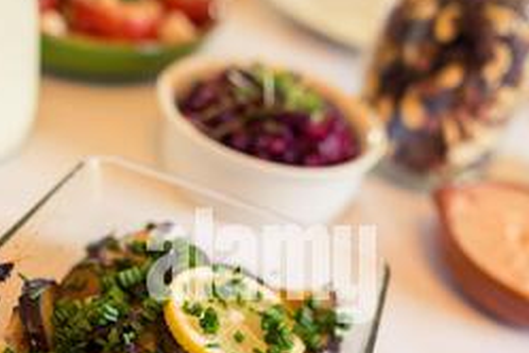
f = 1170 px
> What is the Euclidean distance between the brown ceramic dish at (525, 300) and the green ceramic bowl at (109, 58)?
About 285mm.
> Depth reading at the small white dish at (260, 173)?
About 616mm.
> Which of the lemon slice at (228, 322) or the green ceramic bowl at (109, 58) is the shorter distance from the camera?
The lemon slice.
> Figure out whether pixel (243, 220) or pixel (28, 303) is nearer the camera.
Pixel (28, 303).
